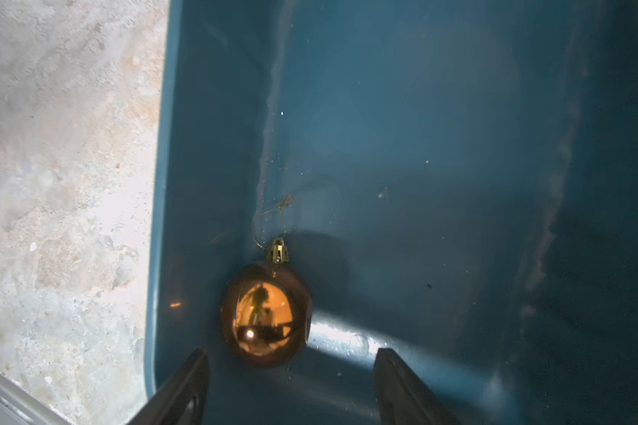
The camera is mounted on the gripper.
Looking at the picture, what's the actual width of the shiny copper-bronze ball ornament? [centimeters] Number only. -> 4.7
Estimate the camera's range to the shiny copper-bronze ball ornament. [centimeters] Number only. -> 11.9
